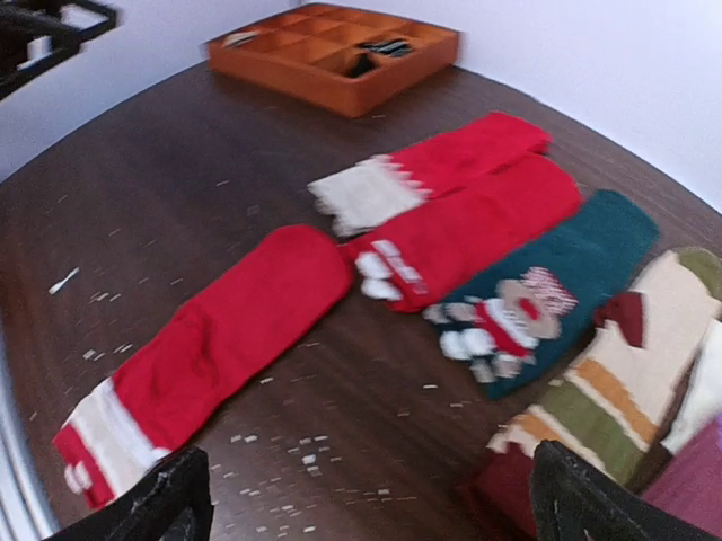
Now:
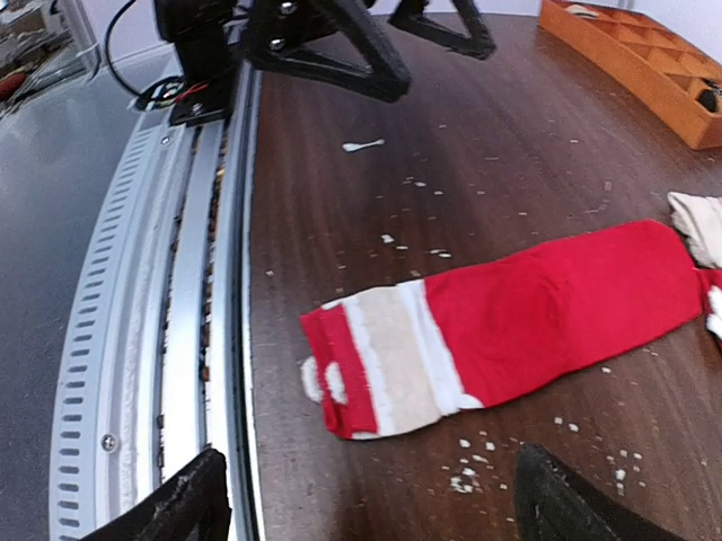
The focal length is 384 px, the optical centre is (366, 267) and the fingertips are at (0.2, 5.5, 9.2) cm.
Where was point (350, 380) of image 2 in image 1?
[89, 470]
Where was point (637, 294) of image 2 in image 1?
[275, 304]
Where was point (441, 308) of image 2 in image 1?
[123, 393]
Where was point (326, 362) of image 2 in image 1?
[74, 464]
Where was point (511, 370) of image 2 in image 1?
[180, 417]
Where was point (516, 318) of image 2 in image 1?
[173, 376]
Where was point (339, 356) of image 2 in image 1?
[79, 457]
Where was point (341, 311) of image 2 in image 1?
[71, 425]
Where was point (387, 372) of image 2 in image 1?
[108, 454]
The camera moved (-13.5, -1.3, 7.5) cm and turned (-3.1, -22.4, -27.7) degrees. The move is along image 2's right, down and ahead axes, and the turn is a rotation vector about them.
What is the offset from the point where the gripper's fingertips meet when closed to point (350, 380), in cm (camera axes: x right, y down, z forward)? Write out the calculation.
In image 1: (89, 470)
Lens distortion: too large to triangulate
Estimated depth ≈ 18.3 cm
Right of the camera ≈ -0.8 cm
Down from the camera ≈ 5.6 cm
From the fingertips = (right, down, depth) − fingertips = (-0.8, 5.6, 18.3) − (0.2, 5.5, 9.2) = (-1.0, 0.1, 9.1) cm
If I closed now, would that point be between the fingertips? no
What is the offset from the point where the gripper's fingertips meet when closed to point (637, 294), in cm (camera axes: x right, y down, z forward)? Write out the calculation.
In image 1: (275, 304)
Lens distortion: too large to triangulate
Estimated depth ≈ 20.1 cm
Right of the camera ≈ 17.3 cm
Down from the camera ≈ 1.7 cm
From the fingertips = (right, down, depth) − fingertips = (17.3, 1.7, 20.1) − (0.2, 5.5, 9.2) = (17.1, -3.8, 10.9) cm
If I closed now, would that point be between the fingertips? no
